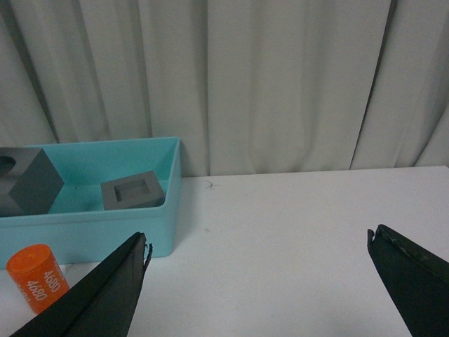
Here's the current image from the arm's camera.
### Can you say whether moving the gripper left would take it away from the orange cylinder? (Y/N)
N

### If the robot picked up the square-recess cube seen at x=136, y=191 and set it down at the orange cylinder, would the object move farther from the camera or closer to the camera?
closer

### In image coordinates, is the square-recess cube seen at x=136, y=191 located right or left of the orange cylinder?
right

### Picture-wise, is the square-recess cube seen at x=136, y=191 up or down from the orange cylinder?
up

### Which way do we move the blue box seen at x=81, y=232 to line it up with the gripper, right or left in the photo?
right

